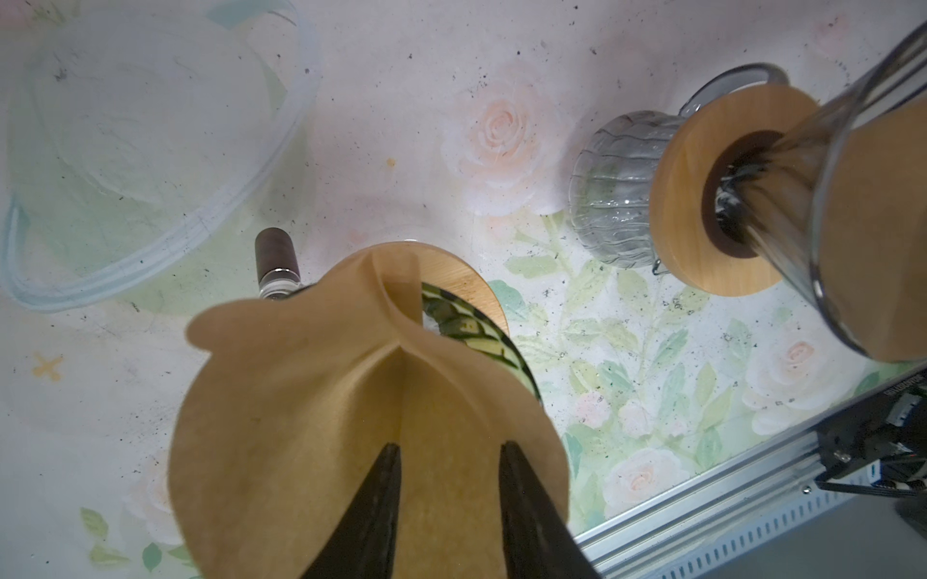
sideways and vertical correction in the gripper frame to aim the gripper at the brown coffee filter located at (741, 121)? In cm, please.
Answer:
14.4 centimetres to the right, 8.1 centimetres up
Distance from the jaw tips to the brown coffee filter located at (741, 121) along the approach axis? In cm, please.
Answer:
11.1 centimetres
